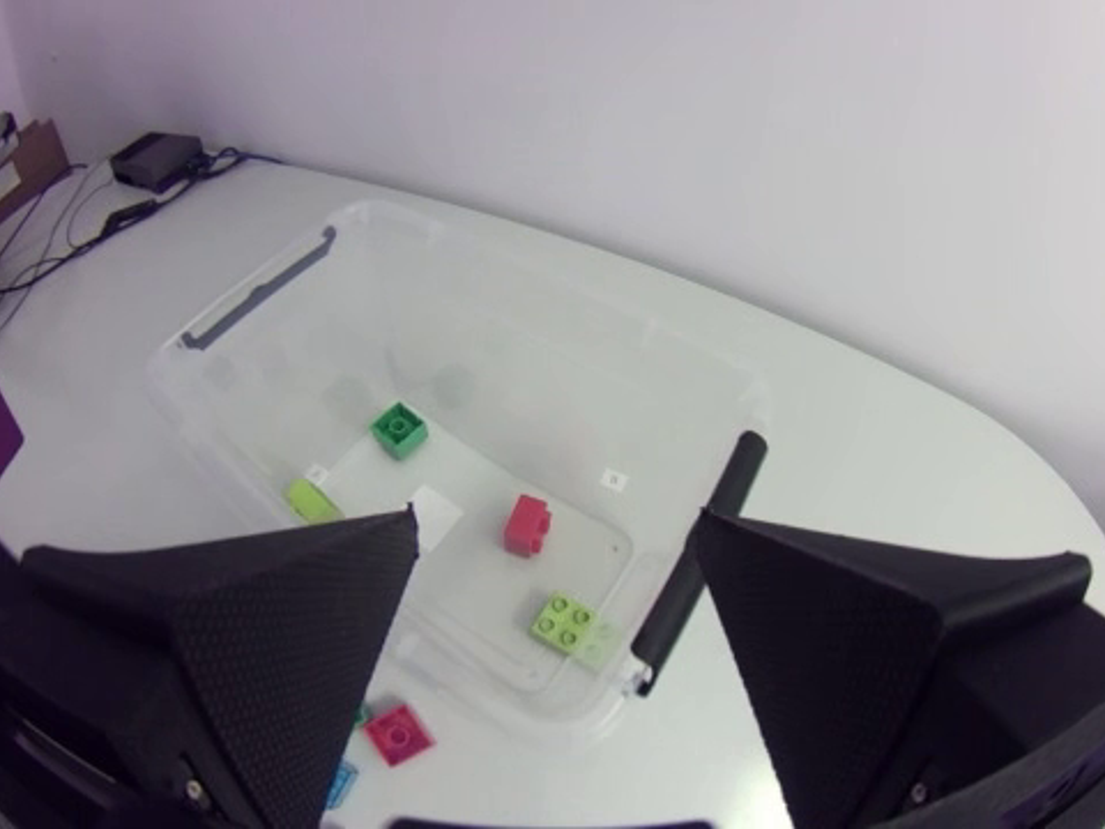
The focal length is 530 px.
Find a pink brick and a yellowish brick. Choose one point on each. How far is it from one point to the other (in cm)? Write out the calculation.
Pink brick: pixel (528, 528), depth: about 33.1 cm
Yellowish brick: pixel (314, 493), depth: about 33.0 cm
Gap across the image: about 15.1 cm
Depth gap = 33.1 - 33.0 = 0.1 cm
Straight-line distance = sqrt(gap across the image^2 + depth gap^2) = sqrt(15.1^2 + 0.1^2) = 15.1 cm
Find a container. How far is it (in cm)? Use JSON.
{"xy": [542, 325], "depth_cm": 28.9}
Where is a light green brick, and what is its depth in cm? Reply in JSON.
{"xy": [574, 622], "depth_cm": 30.2}
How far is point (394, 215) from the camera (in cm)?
30.1
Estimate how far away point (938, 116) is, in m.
0.316
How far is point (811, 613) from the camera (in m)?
0.064
